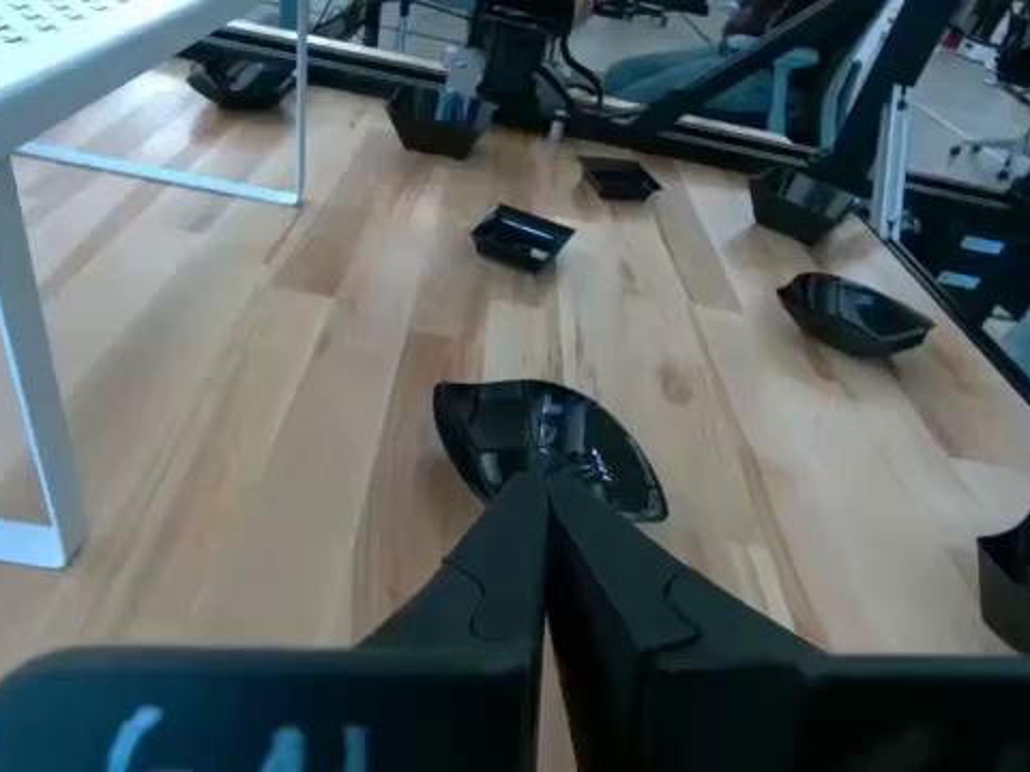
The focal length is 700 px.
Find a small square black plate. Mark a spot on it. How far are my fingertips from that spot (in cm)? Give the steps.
Where the fingertips would meet: pixel (554, 513), depth ~ 11.0 cm
Small square black plate: pixel (516, 236), depth ~ 47.3 cm
Ahead = object depth - fingertip depth = 47.3 - 11.0 = 36.3 cm
Right of the fingertips ~ 0.8 cm
Down from the fingertips ~ -12.5 cm
Straight-line distance = sqrt(ahead**2 + right**2 + down**2) = sqrt(36.3**2 + 0.8**2 + (-12.5)**2) = 38.4 cm
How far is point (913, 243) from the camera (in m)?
0.76
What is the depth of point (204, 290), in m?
0.38
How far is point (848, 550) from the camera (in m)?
0.31
